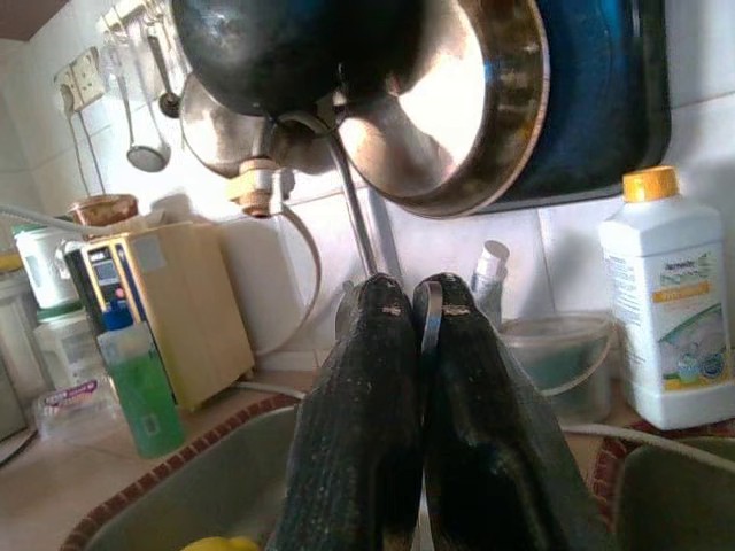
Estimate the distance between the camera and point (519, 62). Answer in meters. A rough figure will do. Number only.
0.39
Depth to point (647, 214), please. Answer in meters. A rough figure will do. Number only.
0.37
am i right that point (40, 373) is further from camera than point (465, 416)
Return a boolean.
True
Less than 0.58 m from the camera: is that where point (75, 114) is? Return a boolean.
False
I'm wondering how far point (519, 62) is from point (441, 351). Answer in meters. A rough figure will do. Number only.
0.39
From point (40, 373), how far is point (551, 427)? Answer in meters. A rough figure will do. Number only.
1.12
